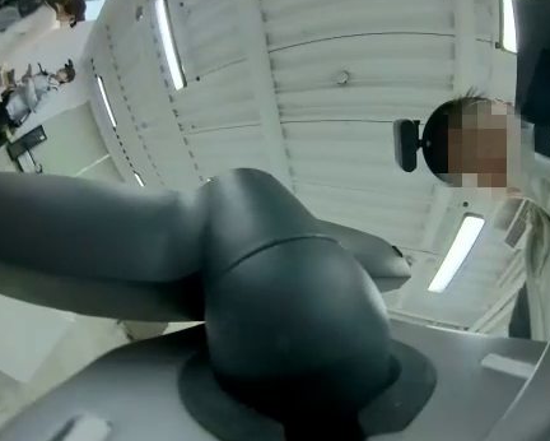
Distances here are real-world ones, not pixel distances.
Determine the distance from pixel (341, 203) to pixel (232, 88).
Roughly 184.3 centimeters in a straight line.
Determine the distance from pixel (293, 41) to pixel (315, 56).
Roughly 25.2 centimeters in a straight line.
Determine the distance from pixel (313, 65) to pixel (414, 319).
Roughly 378.0 centimeters in a straight line.
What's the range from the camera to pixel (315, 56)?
130.8 centimeters.
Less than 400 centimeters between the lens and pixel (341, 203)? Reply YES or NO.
YES
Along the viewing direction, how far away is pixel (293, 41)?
Approximately 130.0 centimeters.
